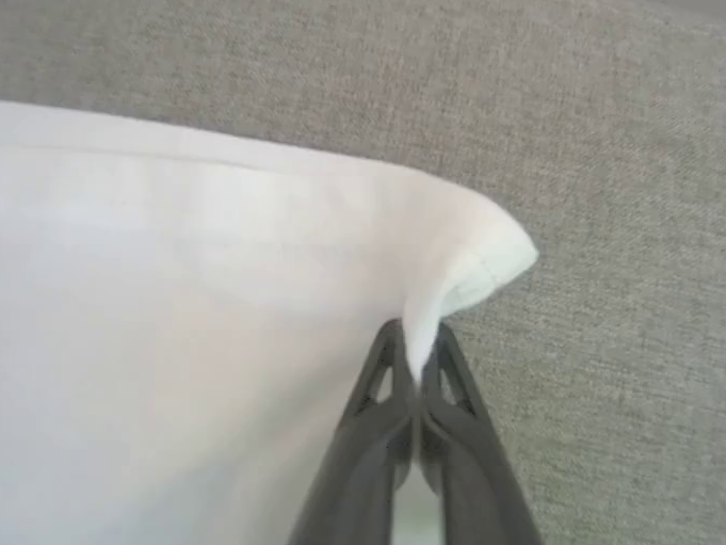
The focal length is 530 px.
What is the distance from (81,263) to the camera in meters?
0.155

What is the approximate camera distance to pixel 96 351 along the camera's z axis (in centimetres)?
15.1

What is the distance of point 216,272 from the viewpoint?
0.453ft

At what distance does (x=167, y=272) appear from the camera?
148mm

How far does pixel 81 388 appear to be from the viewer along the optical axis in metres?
0.149

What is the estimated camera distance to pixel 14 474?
0.144m

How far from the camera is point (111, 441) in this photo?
0.141m
